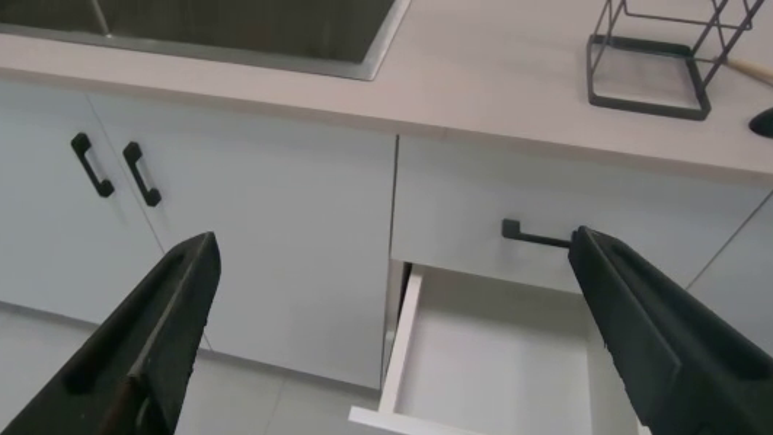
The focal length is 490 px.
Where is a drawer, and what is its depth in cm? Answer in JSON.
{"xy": [469, 186], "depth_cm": 56.5}
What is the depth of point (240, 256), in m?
0.786
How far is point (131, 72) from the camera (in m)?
0.562
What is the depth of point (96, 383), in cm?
8.1
